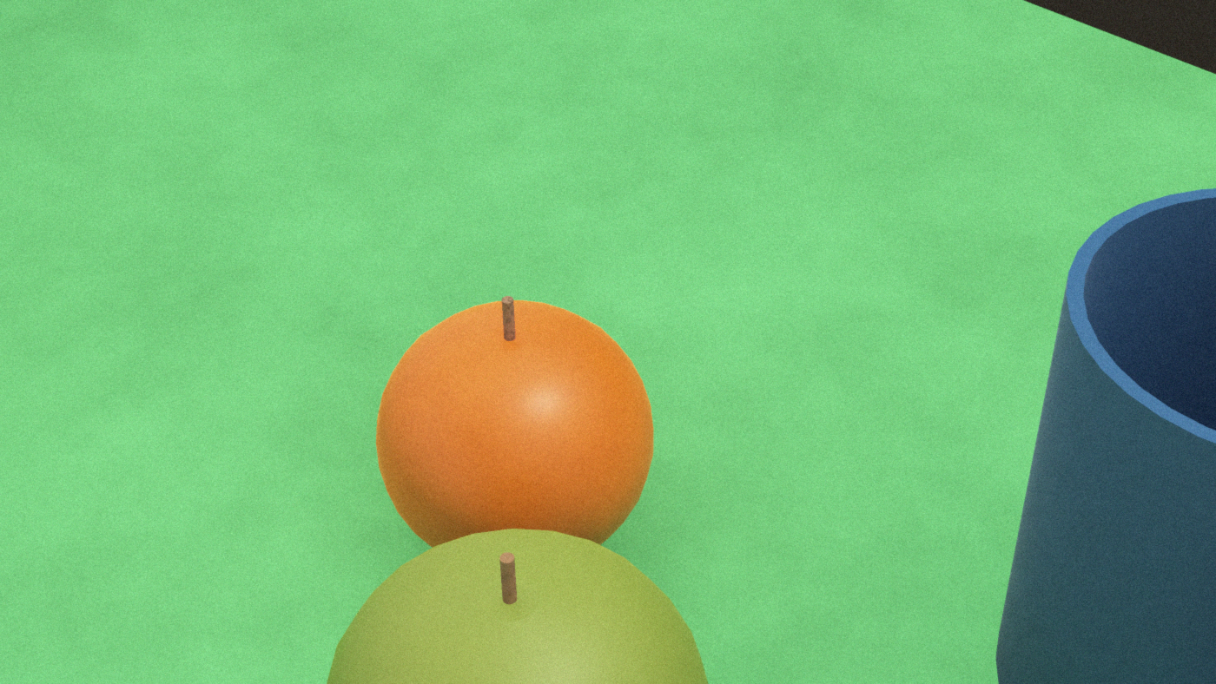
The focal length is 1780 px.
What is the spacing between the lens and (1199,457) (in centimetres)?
29.0

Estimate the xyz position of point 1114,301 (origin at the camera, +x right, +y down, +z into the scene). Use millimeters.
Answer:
(99, -8, 347)

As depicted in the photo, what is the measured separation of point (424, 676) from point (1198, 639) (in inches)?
5.32

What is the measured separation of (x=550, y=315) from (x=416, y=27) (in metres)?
0.236

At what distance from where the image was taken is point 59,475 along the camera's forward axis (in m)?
0.426

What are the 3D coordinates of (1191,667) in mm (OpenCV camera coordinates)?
(104, 58, 317)

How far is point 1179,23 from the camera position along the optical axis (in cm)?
98.4

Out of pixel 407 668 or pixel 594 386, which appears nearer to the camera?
pixel 407 668

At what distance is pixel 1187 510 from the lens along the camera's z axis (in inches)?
11.71

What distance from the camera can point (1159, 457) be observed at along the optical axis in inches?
11.66

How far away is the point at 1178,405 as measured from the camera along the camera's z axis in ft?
1.228

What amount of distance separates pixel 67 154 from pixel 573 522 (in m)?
0.244

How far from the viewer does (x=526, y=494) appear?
14.37 inches

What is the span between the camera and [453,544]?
1.060 ft

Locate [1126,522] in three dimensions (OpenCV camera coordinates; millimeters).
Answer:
(90, 31, 309)

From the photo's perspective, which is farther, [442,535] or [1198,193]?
[442,535]

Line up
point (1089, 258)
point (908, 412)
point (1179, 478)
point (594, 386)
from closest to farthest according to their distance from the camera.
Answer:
point (1179, 478) < point (1089, 258) < point (594, 386) < point (908, 412)

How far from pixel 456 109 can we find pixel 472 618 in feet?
0.909

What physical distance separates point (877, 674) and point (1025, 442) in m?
0.085

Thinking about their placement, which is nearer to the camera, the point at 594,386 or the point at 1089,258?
the point at 1089,258

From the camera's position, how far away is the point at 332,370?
455 mm

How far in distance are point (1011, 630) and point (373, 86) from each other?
29.1 cm

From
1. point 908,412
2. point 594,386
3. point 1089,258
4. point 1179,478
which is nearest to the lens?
point 1179,478
